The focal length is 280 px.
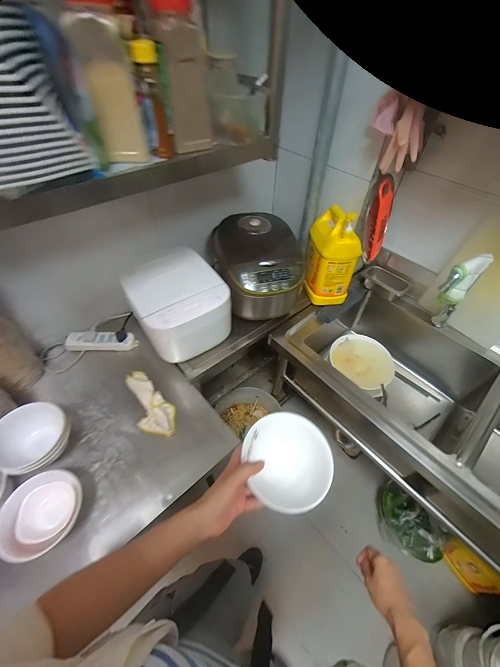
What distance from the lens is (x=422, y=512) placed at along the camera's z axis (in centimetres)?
110.7

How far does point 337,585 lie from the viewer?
3.910 ft

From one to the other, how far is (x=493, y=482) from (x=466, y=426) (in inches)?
21.24

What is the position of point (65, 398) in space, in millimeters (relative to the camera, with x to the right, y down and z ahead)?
(-509, 180, 769)

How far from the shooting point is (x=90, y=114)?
1.435ft

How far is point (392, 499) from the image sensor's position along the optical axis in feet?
3.968

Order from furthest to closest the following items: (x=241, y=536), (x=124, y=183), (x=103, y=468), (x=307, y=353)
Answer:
(x=241, y=536) > (x=307, y=353) > (x=103, y=468) > (x=124, y=183)

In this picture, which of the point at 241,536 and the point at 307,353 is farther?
the point at 241,536

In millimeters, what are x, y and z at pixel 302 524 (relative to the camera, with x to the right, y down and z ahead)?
(249, 912, 1321)

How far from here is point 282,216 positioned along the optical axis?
1.264 metres

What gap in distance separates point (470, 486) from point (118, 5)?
44.46 inches

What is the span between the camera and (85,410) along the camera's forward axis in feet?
2.442

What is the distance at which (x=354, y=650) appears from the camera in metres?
1.066

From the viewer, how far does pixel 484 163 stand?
795 mm

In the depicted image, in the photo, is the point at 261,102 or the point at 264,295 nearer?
the point at 261,102

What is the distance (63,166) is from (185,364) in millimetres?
526

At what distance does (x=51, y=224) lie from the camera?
0.469 m

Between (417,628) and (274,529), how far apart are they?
1.096 metres

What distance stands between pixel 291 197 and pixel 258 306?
2.031ft

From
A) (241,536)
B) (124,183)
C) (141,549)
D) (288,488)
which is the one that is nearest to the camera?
(141,549)

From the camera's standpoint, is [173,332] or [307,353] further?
[307,353]

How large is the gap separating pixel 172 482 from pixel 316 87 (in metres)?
1.298

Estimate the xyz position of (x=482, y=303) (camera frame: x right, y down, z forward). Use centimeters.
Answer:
(77.9, -10.0, 92.2)
